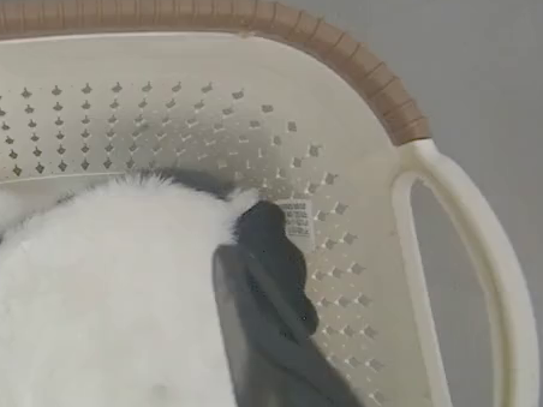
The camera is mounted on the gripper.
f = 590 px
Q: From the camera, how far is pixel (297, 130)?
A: roughly 26.8 cm
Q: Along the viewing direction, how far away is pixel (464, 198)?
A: roughly 21.9 cm
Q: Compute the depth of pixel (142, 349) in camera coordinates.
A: roughly 21.4 cm
